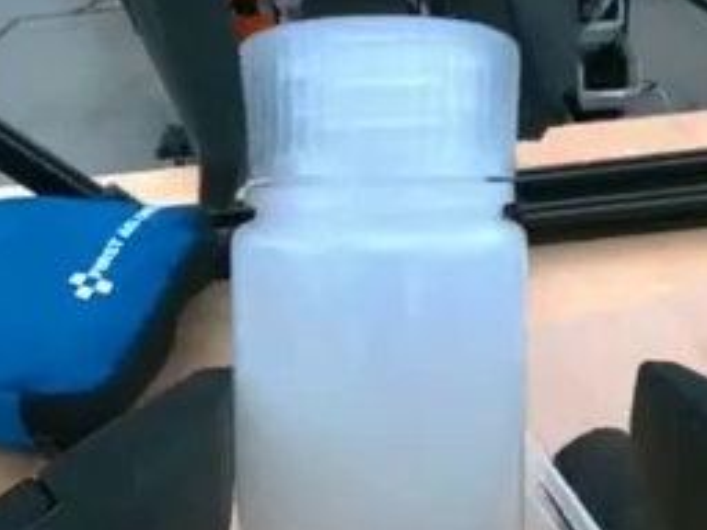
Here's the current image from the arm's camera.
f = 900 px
Seen from the camera, pixel (51, 376) lies at a depth of 40.1cm.
Of pixel (476, 258) and pixel (9, 233), the camera is farther from pixel (9, 233).
Depth comparison of pixel (341, 155) and pixel (202, 362): the farther is pixel (202, 362).
Between pixel (62, 274) and pixel (440, 197), the greater distance from the camera belongs to pixel (62, 274).
Measured in 3D, the distance from pixel (440, 197) to pixel (341, 155) is 1.1cm.
